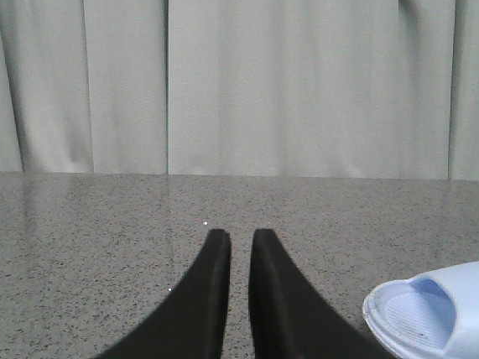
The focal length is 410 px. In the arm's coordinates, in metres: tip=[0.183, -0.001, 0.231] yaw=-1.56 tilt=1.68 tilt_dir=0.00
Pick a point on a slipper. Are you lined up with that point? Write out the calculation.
Slipper: at (445, 313)
Where the gripper would land if lowered straight down: below the picture
Gap right in the picture ≈ 0.134 m
Gap up in the picture ≈ 0.125 m
Picture right, in the arm's axes = (cos(yaw), sin(yaw)) = (cos(-1.56), sin(-1.56)) = (0.011, -1.000)
Picture up, in the arm's axes = (-sin(yaw), cos(yaw)) = (1.000, 0.011)
Move = gap right * picture right + gap up * picture up = 0.134 * (0.011, -1.000) + 0.125 * (1.000, 0.011) = (0.126, -0.133) m
New position = tip + move = (0.183, -0.001) + (0.126, -0.133) = (0.309, -0.134) m
Distance to move = sqrt(0.126^2 + (-0.133)^2) = 0.183 m
Lined up (within 0.02 m)? 0.183 >= 0.02, so no
